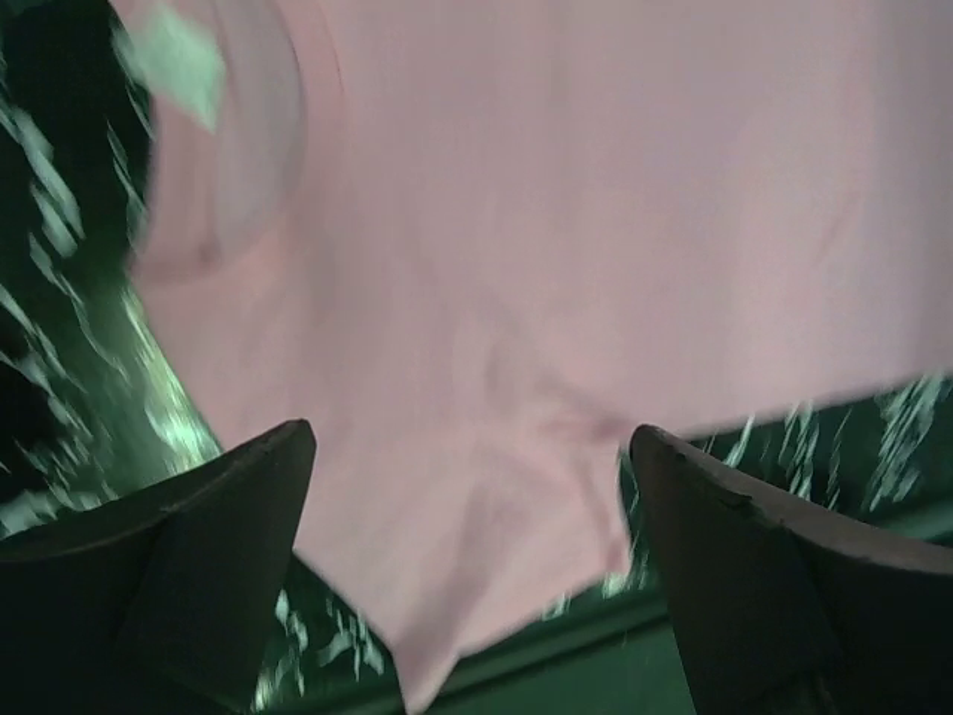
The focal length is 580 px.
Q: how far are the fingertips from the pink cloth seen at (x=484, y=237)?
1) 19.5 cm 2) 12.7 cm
1)
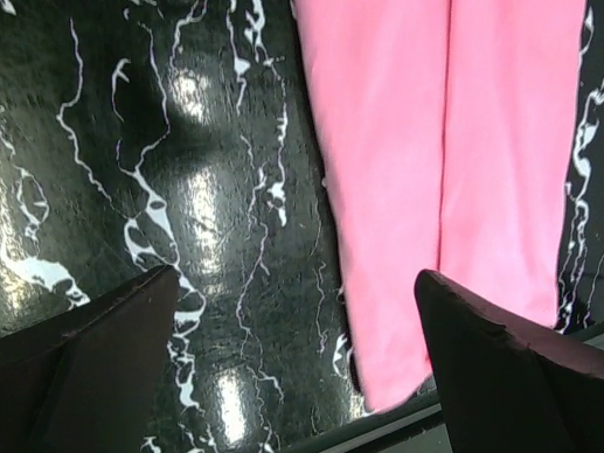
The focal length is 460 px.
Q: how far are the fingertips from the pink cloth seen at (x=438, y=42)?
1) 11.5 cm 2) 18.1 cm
2)
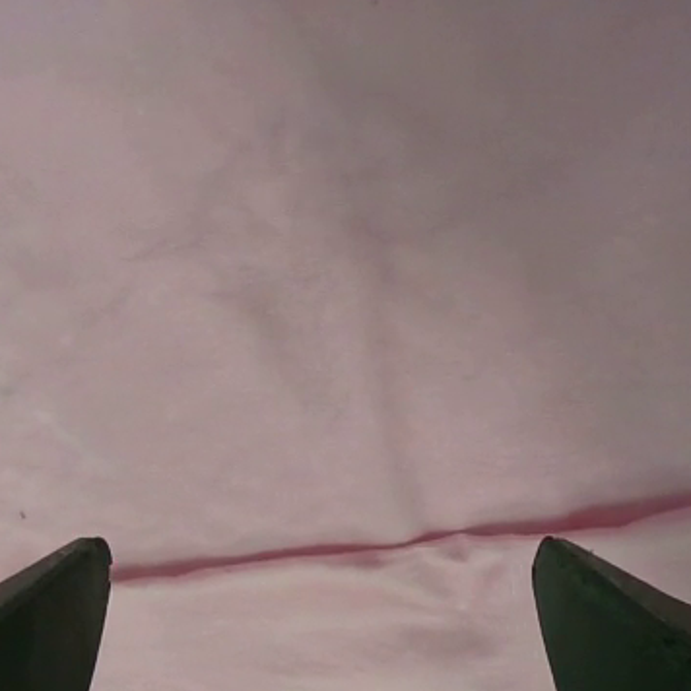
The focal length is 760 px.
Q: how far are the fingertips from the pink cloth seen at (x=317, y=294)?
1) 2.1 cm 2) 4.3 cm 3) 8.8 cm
3)
